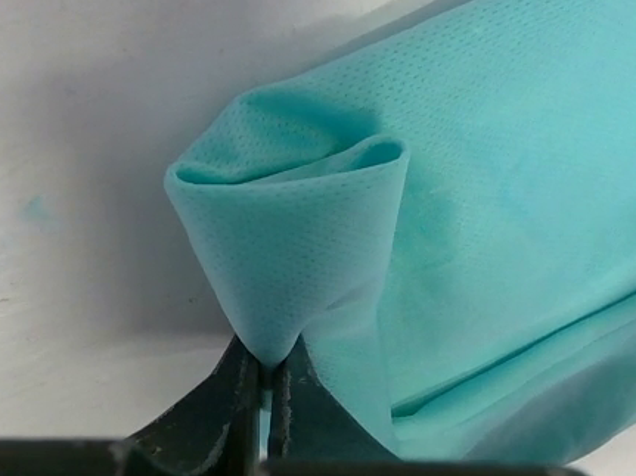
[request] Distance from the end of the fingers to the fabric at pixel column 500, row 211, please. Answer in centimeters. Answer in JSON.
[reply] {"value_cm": 6.7}
